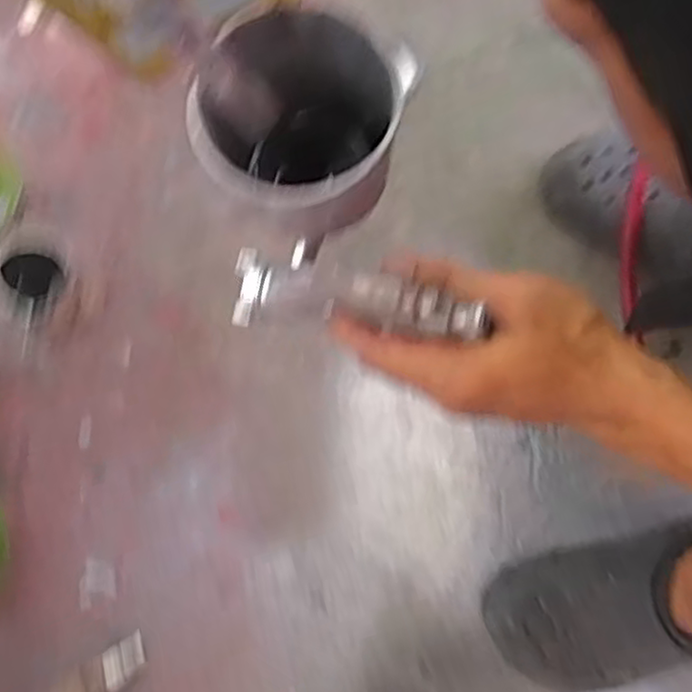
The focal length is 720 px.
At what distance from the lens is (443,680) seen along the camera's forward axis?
65.7cm

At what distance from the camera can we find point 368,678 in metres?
0.66

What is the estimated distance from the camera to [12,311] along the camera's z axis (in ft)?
1.87

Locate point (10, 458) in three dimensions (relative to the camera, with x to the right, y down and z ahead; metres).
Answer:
(-0.313, 0.103, 0.649)

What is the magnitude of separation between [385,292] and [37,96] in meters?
0.54

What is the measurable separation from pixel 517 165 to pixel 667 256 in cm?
16.3

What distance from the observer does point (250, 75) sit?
293 millimetres

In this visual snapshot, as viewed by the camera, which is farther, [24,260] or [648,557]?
[648,557]

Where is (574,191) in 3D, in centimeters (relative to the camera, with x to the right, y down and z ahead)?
(20.5, -14.4, 68.4)

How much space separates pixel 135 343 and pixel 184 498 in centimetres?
15.2

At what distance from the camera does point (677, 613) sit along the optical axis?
23.76 inches

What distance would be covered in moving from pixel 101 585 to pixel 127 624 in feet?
0.13

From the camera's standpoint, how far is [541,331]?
1.170ft

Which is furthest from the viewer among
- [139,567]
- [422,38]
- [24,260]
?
[422,38]

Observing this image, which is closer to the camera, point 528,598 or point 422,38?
point 528,598

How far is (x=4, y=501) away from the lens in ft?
2.09

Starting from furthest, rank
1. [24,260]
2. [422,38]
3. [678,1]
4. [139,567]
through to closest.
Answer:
[422,38] → [139,567] → [24,260] → [678,1]

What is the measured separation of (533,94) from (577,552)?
436 mm

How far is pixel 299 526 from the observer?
0.66 metres

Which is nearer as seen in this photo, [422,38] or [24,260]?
[24,260]

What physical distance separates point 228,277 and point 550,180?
31.3 cm

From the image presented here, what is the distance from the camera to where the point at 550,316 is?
359 mm

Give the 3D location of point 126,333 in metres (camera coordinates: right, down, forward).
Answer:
(-0.212, -0.014, 0.673)
